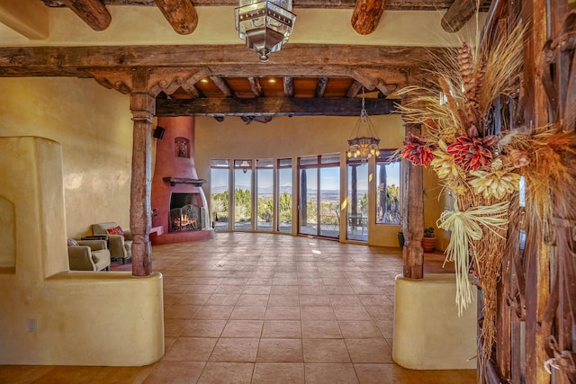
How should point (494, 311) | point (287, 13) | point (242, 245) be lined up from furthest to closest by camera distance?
point (242, 245) → point (287, 13) → point (494, 311)

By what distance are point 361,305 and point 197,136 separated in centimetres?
918

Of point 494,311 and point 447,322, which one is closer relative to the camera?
point 494,311

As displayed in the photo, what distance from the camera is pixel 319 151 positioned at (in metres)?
9.80

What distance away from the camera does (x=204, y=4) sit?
2.87 metres

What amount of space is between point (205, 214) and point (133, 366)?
716cm

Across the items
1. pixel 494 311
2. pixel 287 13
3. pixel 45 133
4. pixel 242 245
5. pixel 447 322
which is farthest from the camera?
pixel 242 245

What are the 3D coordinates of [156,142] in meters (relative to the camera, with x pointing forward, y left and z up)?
(8.59, 3.85, 1.44)

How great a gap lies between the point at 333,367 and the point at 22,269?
298 cm

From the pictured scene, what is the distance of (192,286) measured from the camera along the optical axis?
4.79 m

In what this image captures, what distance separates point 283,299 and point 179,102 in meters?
4.55

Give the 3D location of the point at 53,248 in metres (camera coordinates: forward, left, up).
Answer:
(2.82, 2.25, -0.54)

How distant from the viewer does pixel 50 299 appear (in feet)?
8.91

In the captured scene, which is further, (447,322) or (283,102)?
(283,102)

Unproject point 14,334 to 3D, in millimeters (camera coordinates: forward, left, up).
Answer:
(2719, 2523, -1314)

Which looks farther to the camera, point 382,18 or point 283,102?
point 283,102

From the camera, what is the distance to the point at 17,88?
4391 millimetres

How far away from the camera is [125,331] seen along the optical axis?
270 cm

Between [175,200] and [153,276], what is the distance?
665cm

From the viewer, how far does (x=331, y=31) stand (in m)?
2.92

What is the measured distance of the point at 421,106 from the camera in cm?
282

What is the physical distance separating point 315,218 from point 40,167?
817 cm

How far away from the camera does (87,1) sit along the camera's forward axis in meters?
2.62
